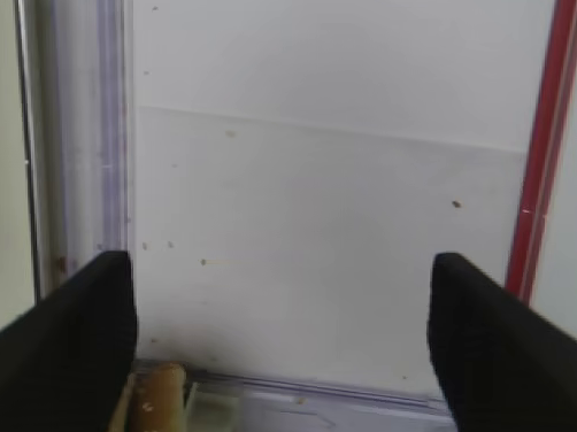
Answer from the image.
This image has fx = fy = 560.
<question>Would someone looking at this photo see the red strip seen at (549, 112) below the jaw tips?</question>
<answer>No</answer>
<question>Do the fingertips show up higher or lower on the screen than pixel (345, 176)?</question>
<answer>Lower</answer>
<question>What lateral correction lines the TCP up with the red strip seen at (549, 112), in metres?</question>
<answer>0.098 metres right</answer>
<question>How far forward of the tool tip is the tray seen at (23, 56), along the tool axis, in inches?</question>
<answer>4.4 inches</answer>
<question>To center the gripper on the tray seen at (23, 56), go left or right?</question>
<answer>Left</answer>
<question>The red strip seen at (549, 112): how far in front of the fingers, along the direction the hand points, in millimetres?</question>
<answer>96 millimetres</answer>
